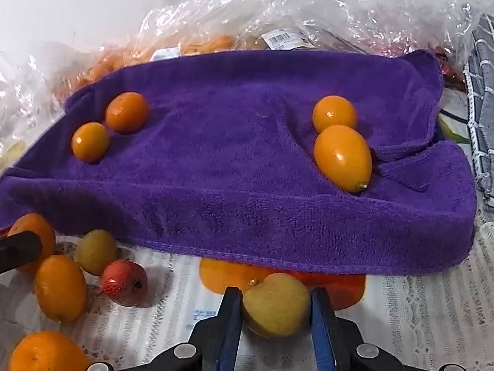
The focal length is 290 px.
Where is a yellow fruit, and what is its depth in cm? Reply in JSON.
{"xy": [276, 306], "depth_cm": 10.5}
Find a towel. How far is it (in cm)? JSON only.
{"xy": [223, 165], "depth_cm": 18.9}
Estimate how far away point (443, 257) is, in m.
0.12
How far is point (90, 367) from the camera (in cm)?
6.4
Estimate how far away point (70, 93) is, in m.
0.31
